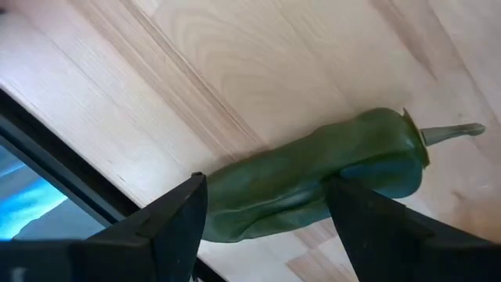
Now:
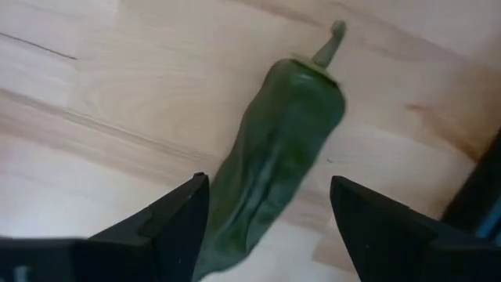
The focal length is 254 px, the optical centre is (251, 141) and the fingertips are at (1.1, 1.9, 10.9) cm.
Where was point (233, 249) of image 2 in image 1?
[229, 230]
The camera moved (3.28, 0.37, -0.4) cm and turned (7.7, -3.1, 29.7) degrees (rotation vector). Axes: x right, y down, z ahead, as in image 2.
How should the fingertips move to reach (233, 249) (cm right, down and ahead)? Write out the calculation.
In image 1: (229, 230)
Lens distortion: small
With the camera's turn undone = (229, 230) rotated by (-7.7, 3.1, -29.7) degrees = (300, 265)
Parallax in x = 300 − 233 = 67 px
Pixels from centre = 300 − 251 = 49 px
Depth = (focal length × move right − pixels from centre × move ahead) ÷ parallax = (254 × 3.28 − 49 × (-0.4)) ÷ 67 = (833.12 − (-19.6)) ÷ 67 = 852.72 ÷ 67 = 12.7 cm
Right of the camera = (x − centre x) × depth ÷ focal length = (233 − 251) × 12.7 ÷ 254 = -0.9 cm
Down from the camera = (y − centre y) × depth ÷ focal length = (249 − 141) × 12.7 ÷ 254 = 5.4 cm
From the fingertips = (right, down, depth) − fingertips = (-0.9, 5.4, 12.7) − (1.1, 1.9, 10.9) = (-2.0, 3.5, 1.8) cm
Between the fingers? no
